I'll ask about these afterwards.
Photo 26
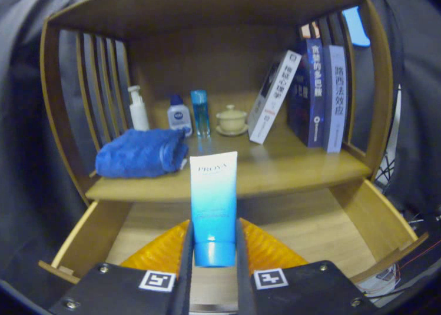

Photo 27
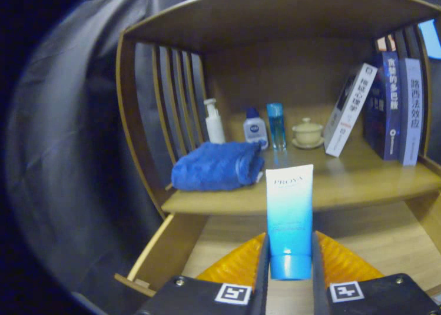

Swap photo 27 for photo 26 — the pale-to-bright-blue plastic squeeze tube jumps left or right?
Left.
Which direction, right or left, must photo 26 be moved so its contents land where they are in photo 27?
Right.
